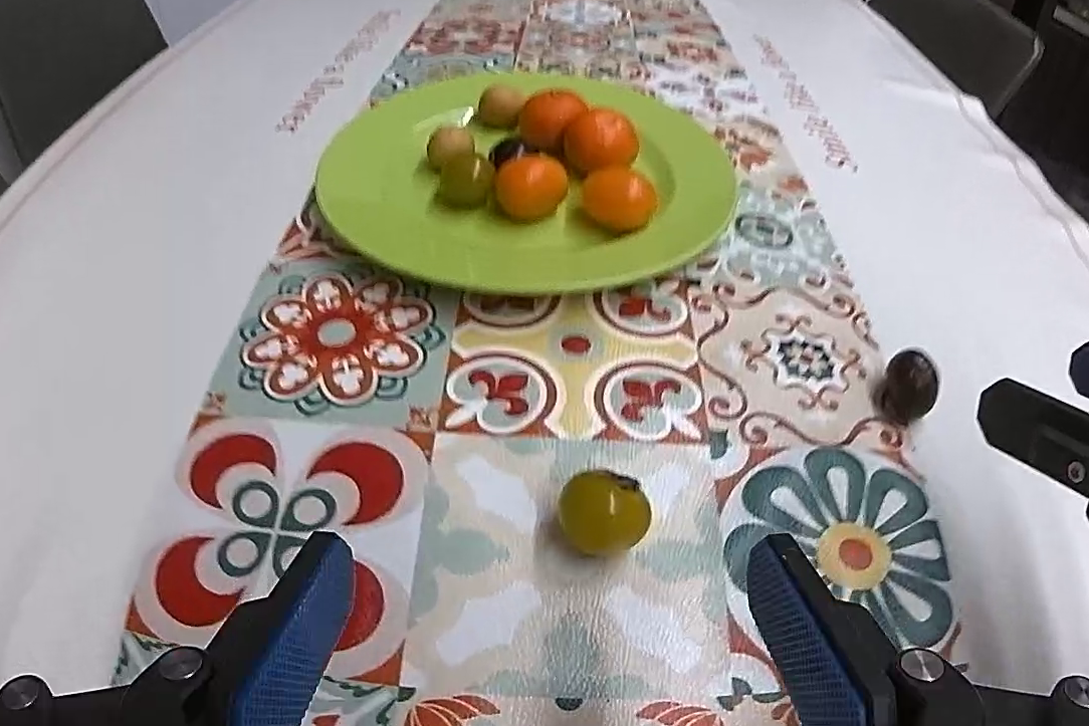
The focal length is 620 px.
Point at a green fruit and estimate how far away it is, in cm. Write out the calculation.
Pixel: (605, 513)
Opposite edges: (558, 512), (650, 512)
Size in the image = 650 − 558 = 92 px
Real size ≈ 2.8 cm
Distance from the camera = focal length × real size ÷ size in the image = 620 × 2.8 ÷ 92 = 18.9 cm
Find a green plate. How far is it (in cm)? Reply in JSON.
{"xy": [376, 183], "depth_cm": 30.2}
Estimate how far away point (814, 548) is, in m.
0.20
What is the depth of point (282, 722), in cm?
7.5
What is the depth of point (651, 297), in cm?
27.1
